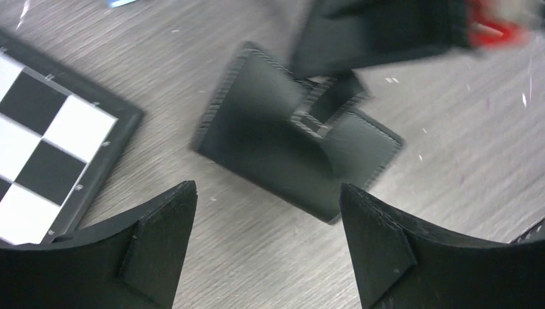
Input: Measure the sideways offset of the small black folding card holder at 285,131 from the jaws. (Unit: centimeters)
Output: Right: 1.0 centimeters.
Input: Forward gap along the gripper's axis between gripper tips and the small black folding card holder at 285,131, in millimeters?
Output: 27 millimeters.
